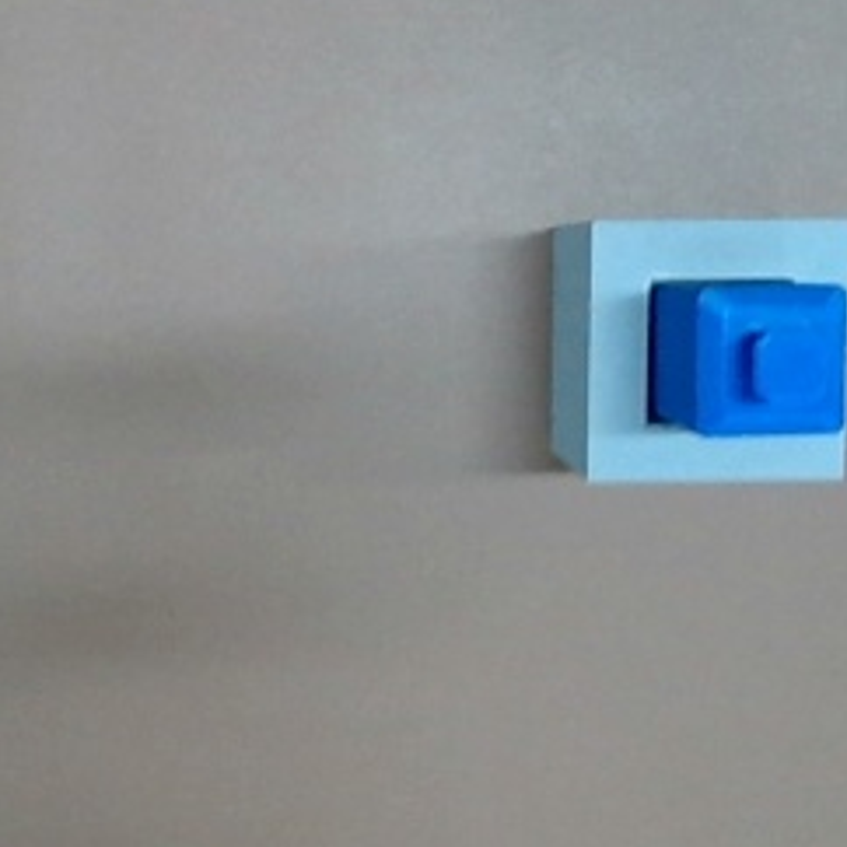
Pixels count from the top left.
Operator: Report the depth value at the small bright-blue block at (747,355). Roughly is fine.
Robot: Roughly 0.40m
Operator: Judging by the image, how wide do you think the small bright-blue block at (747,355) is? Roughly is fine.
Robot: Roughly 0.06m
